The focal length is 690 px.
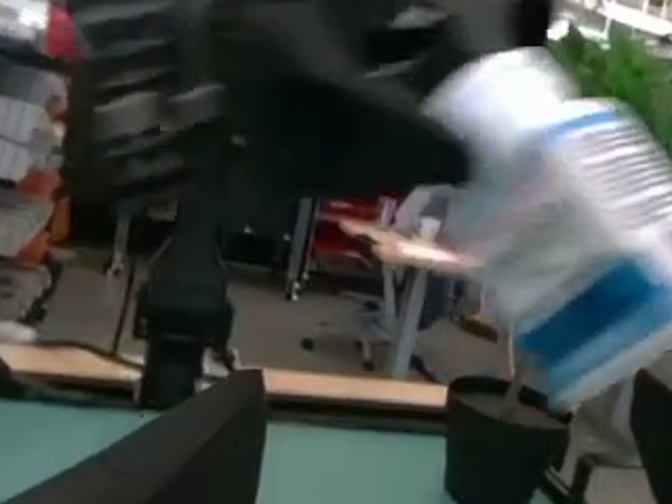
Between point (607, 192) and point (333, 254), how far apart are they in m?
3.723

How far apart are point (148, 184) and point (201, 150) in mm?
19

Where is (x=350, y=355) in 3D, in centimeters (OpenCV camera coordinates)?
(7.9, 51.1, 335.8)

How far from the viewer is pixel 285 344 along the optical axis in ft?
10.989

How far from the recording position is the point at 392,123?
0.177 m

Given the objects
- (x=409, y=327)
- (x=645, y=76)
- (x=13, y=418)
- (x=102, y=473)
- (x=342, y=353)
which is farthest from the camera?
(x=342, y=353)

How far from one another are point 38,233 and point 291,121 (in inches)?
120.67

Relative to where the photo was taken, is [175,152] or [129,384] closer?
[175,152]

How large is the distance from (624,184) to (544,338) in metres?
0.041

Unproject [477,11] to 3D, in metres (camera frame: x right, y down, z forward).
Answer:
(0.048, -0.081, 0.229)

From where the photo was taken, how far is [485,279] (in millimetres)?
169

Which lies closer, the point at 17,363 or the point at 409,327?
the point at 17,363

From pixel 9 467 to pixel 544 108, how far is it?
50.7 cm

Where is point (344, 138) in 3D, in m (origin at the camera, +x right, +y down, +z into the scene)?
(0.003, -0.031, 0.190)

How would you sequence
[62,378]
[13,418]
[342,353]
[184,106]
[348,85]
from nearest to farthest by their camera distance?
1. [348,85]
2. [184,106]
3. [13,418]
4. [62,378]
5. [342,353]

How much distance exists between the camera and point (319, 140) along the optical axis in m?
0.197

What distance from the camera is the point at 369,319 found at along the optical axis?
356.3cm

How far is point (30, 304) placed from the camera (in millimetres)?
2782

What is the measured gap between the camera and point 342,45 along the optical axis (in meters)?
0.200

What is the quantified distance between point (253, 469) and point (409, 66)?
170 millimetres

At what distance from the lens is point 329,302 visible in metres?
4.039

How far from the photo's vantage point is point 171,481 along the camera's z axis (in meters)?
0.071

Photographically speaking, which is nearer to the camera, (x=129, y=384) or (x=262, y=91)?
(x=262, y=91)
